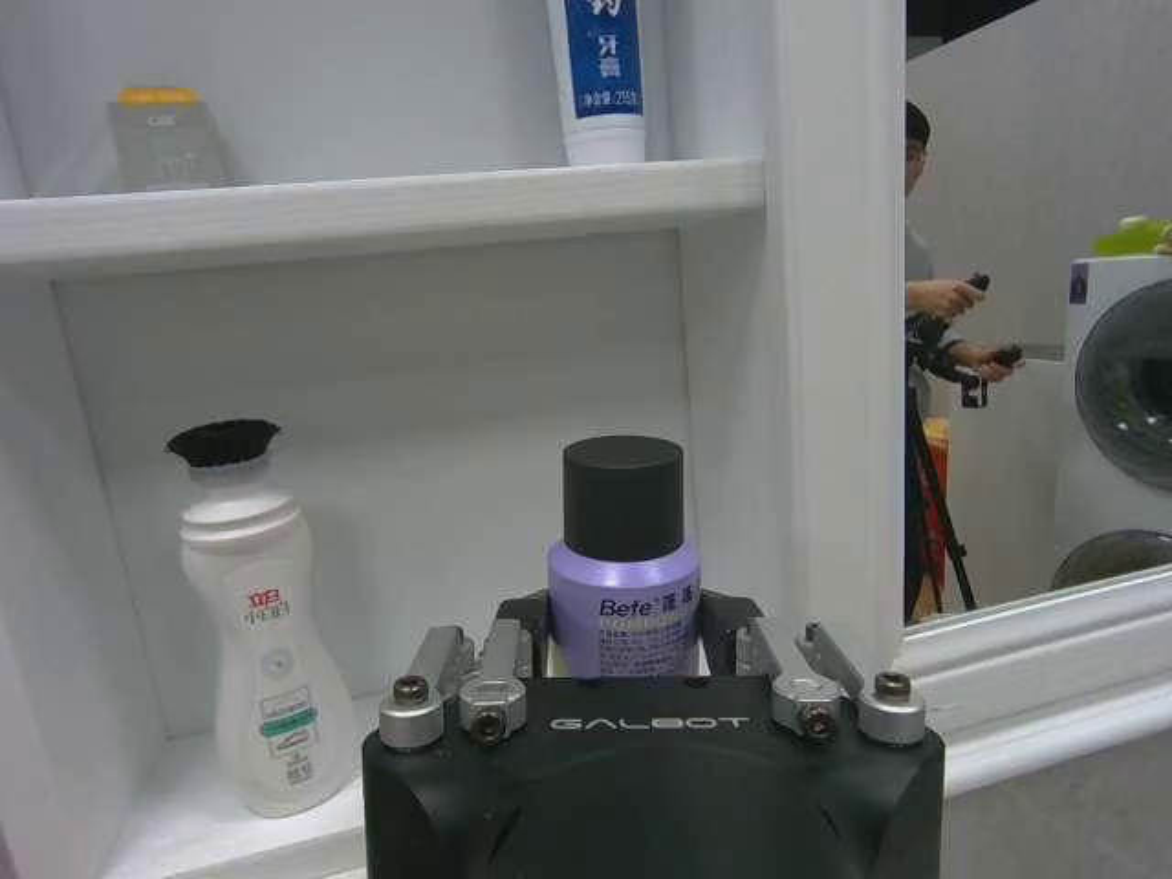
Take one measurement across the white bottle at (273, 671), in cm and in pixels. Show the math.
Real size ≈ 14.6 cm
Endpoints: (225, 422), (301, 810)
Size in the image = √((301 − 225)² + (810 − 422)²) = 395 px
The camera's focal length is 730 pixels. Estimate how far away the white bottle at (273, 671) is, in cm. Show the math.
Depth = focal length × real size ÷ size in the image = 730 × 14.6 ÷ 395 = 27.0 cm
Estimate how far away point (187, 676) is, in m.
0.321
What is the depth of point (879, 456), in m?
0.263
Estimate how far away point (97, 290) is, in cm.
28.5
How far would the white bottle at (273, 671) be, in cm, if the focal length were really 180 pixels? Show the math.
Depth = focal length × real size ÷ size in the image = 180 × 14.6 ÷ 395 = 6.7 cm
